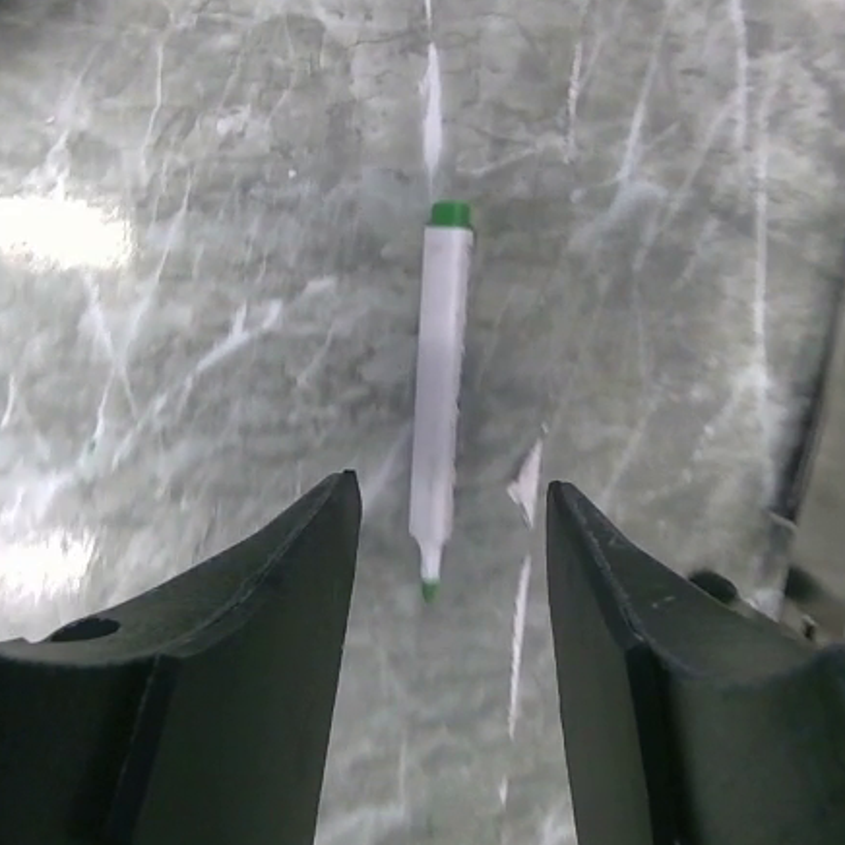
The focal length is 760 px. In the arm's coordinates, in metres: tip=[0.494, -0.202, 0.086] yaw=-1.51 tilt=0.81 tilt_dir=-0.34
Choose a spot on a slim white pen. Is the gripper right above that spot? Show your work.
Slim white pen: pixel (450, 231)
Where the gripper would land: (373, 434)
Error right in the picture ≈ 0.021 m
Error up in the picture ≈ 0.056 m
Picture right, in the arm's axes = (cos(yaw), sin(yaw)) = (cos(-1.51), sin(-1.51)) = (0.061, -0.998)
Picture up, in the arm's axes = (-sin(yaw), cos(yaw)) = (0.998, 0.061)
Move = error right * picture right + error up * picture up = 0.021 * (0.061, -0.998) + 0.056 * (0.998, 0.061) = (0.057, -0.018) m
Target = tip + move = (0.494, -0.202) + (0.057, -0.018) = (0.551, -0.220) m
Distance to move = sqrt(0.057^2 + (-0.018)^2) = 0.060 m
Lined up (within 0.02 m)? 0.060 >= 0.02, so no
